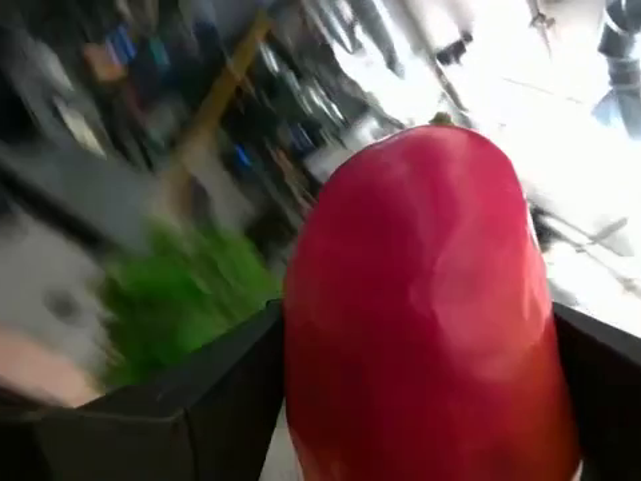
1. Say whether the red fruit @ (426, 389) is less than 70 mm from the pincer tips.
yes
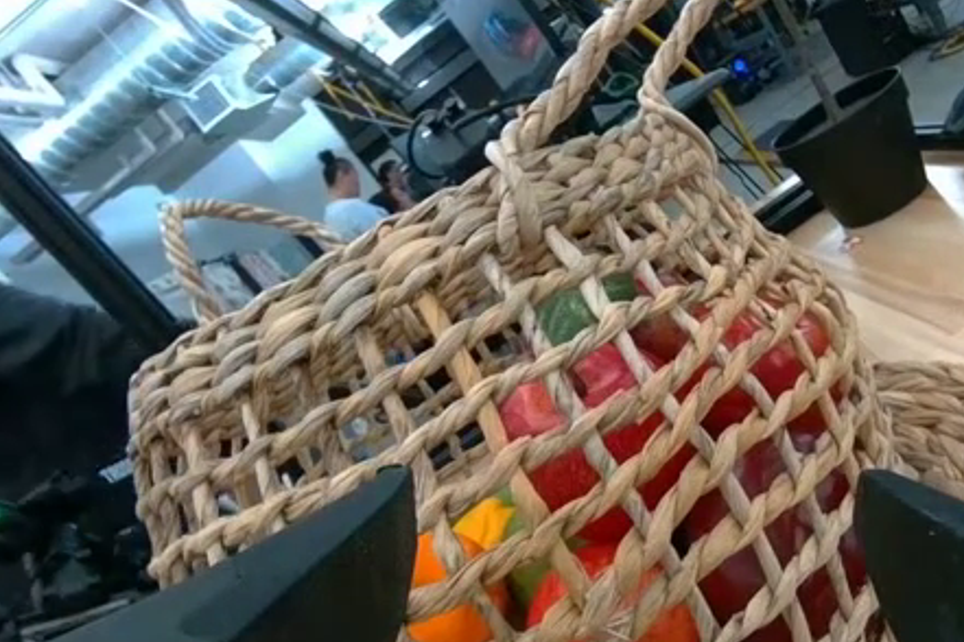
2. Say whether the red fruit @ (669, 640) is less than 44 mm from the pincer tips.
no
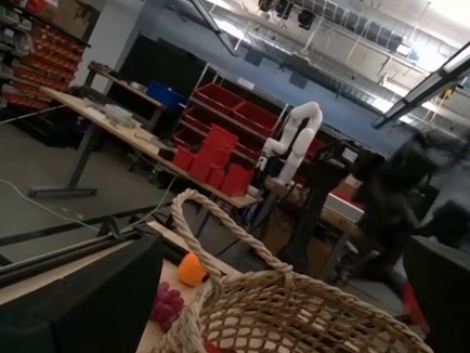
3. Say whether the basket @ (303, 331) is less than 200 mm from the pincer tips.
no
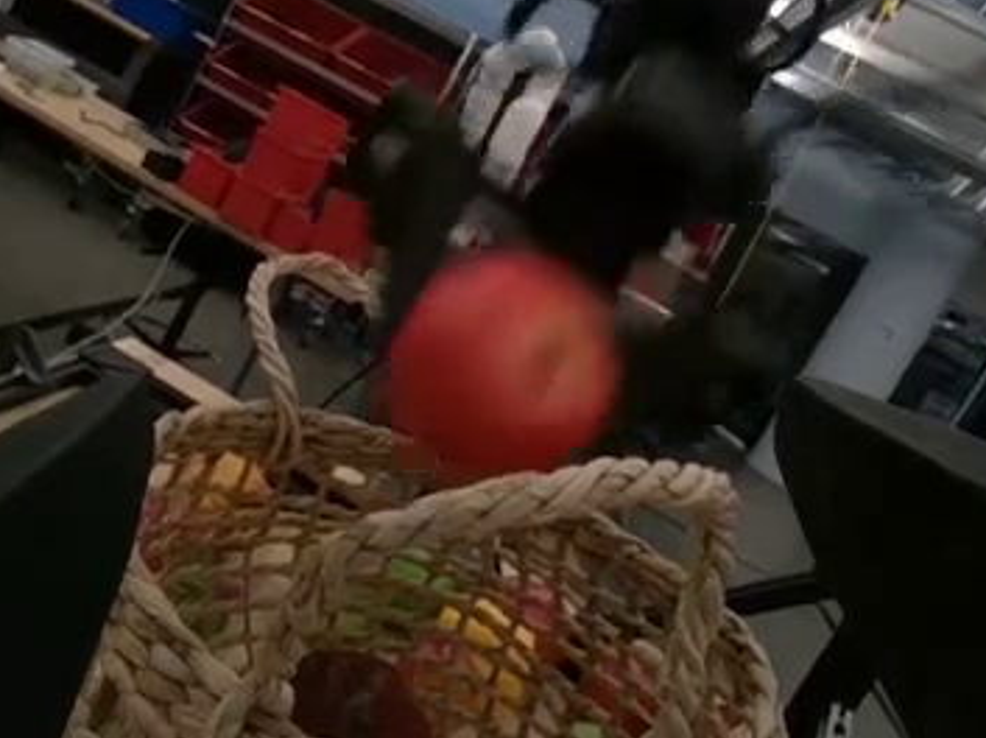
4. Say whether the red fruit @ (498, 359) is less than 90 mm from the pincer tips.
no
